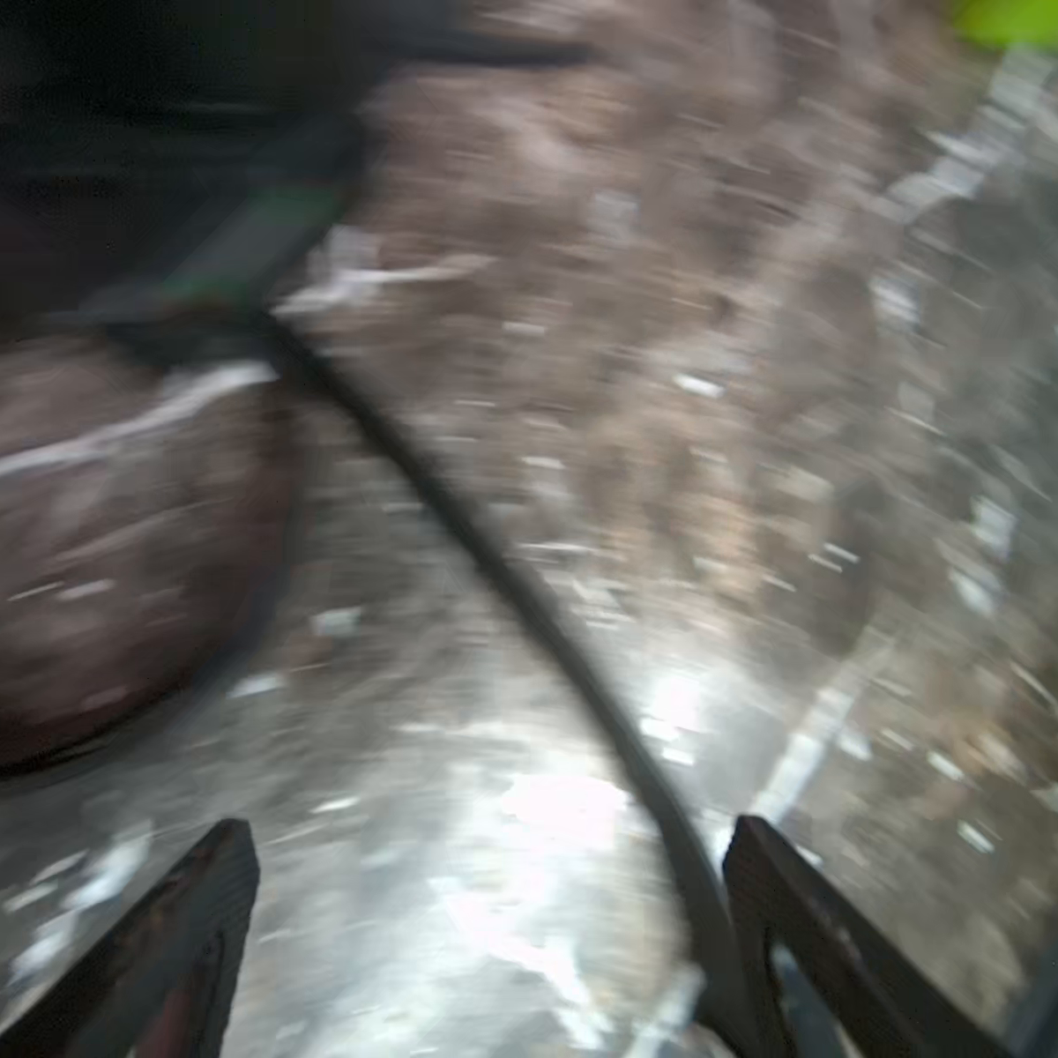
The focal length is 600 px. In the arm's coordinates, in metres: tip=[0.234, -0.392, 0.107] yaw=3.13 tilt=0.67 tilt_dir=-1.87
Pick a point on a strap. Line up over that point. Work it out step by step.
Strap: pixel (479, 550)
Going straight down, the gripper lands at: (424, 743)
Gap right in the image ≈ 0.017 m
Gap up in the image ≈ 0.056 m
Image right, in the arm's axes = (cos(yaw), sin(yaw)) = (cos(3.13), sin(3.13)) = (-1.000, 0.012)
Image up, in the arm's axes = (-sin(yaw), cos(yaw)) = (-0.012, -1.000)
Move = gap right * image right + gap up * image up = 0.017 * (-1.000, 0.012) + 0.056 * (-0.012, -1.000) = (-0.018, -0.056) m
New position = tip + move = (0.234, -0.392) + (-0.018, -0.056) = (0.216, -0.448) m
Distance to move = sqrt((-0.018)^2 + (-0.056)^2) = 0.059 m
Already lined up (within 0.02 m)? 0.059 >= 0.02, so no
